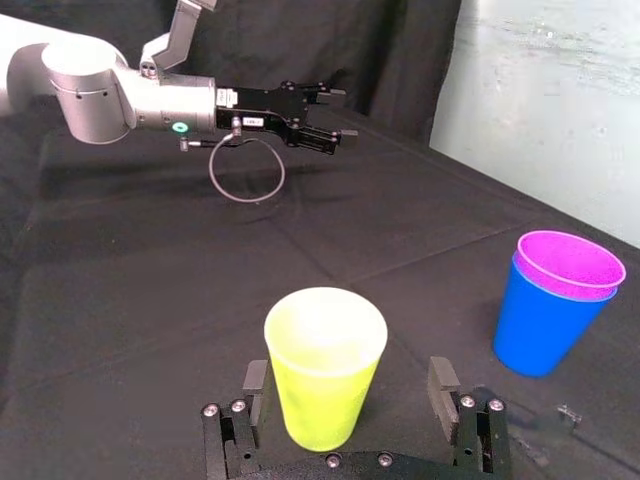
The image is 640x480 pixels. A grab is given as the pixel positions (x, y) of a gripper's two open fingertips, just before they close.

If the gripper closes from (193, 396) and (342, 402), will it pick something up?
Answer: No

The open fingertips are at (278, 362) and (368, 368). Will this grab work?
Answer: No

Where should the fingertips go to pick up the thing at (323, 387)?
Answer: [[247, 358], [399, 370]]

